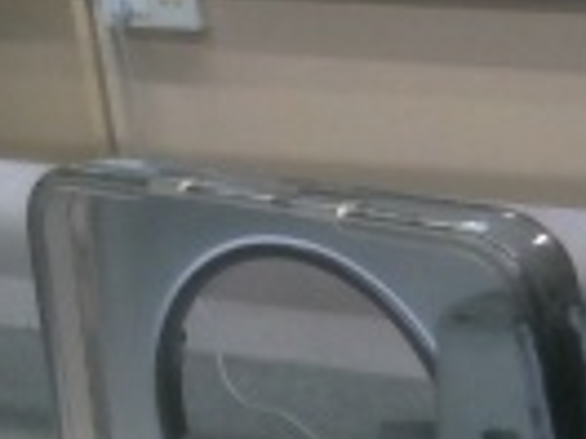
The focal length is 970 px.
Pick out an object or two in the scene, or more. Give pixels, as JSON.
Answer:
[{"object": "plate", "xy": [188, 436]}]

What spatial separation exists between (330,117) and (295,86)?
77 millimetres

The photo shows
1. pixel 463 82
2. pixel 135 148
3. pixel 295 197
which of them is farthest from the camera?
pixel 135 148

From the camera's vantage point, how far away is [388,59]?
158.6 centimetres

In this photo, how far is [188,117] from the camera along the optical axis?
1.748 meters

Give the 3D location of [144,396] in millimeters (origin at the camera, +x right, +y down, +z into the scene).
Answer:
(-26, 32, 176)

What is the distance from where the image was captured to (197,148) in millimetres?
1774

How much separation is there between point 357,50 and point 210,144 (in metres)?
0.326

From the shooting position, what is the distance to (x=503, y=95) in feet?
5.104

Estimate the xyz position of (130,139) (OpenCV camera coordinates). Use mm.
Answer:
(-278, -138, 1815)

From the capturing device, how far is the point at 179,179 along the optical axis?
0.531 ft

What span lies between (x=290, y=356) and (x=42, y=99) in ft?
2.098

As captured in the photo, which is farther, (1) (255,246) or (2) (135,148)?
(2) (135,148)

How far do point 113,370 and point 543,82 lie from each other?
1.438 metres

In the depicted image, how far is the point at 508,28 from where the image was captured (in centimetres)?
150.6

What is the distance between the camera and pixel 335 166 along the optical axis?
5.590ft

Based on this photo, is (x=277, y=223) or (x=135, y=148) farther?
(x=135, y=148)

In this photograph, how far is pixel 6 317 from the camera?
2056 millimetres
